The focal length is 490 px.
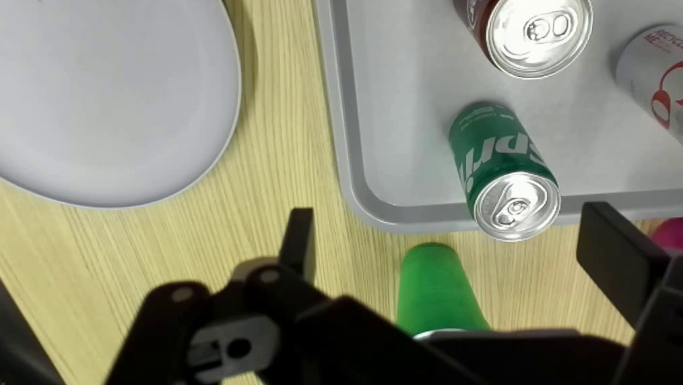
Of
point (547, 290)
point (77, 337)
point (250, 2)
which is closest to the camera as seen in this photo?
point (250, 2)

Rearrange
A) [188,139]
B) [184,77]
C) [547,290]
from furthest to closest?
1. [547,290]
2. [188,139]
3. [184,77]

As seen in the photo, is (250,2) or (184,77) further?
(184,77)

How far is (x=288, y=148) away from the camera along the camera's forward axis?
1.361ft

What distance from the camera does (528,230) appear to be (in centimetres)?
31.9

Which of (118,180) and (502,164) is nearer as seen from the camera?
(502,164)

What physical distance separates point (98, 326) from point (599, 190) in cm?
52.1

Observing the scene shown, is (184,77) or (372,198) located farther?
(372,198)

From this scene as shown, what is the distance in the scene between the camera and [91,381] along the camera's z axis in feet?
1.963

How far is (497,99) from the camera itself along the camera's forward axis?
1.243 feet

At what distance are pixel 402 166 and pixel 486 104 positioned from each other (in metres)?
0.086

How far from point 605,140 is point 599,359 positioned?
35.7cm

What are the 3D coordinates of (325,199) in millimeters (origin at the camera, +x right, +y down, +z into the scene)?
(-14, 6, 441)

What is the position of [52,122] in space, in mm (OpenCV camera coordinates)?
(-237, -58, 408)

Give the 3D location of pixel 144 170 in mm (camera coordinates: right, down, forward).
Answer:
(-169, -19, 426)

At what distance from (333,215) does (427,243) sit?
0.305ft

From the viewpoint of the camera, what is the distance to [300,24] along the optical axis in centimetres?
35.8

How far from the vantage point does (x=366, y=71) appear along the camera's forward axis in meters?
0.371

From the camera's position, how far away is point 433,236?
45.7 centimetres

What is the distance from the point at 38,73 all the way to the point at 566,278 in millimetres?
497

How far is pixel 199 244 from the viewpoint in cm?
47.7

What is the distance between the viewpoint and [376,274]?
0.487 m

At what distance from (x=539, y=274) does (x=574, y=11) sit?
295 mm
